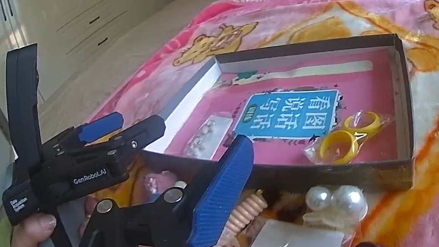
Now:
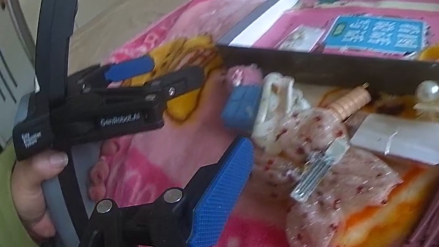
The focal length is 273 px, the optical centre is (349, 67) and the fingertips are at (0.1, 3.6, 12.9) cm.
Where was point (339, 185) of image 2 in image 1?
out of view
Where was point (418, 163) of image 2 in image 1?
out of view
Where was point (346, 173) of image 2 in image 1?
out of view
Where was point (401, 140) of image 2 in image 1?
out of view
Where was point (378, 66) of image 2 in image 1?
[270, 171]
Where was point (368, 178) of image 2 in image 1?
out of view
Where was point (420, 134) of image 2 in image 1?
[313, 245]
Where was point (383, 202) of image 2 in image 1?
out of view
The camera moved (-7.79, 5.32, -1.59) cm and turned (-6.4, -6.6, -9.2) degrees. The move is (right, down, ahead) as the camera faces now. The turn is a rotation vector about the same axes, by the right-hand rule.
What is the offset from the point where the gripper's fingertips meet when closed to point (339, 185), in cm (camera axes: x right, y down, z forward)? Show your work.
In image 1: out of view, so can't triangulate
Estimated depth ≈ 15.6 cm
Right of the camera ≈ -0.6 cm
Down from the camera ≈ 7.2 cm
Offset = (right, down, depth) - fingertips = (-0.6, 7.2, 15.6) - (0.1, 3.6, 12.9) = (-0.7, 3.6, 2.7) cm
Between the fingers? no
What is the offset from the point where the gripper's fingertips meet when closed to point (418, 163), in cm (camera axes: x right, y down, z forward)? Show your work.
In image 1: out of view, so can't triangulate
Estimated depth ≈ 17.5 cm
Right of the camera ≈ 4.8 cm
Down from the camera ≈ 6.6 cm
Offset = (right, down, depth) - fingertips = (4.8, 6.6, 17.5) - (0.1, 3.6, 12.9) = (4.7, 3.0, 4.6) cm
Between the fingers? no
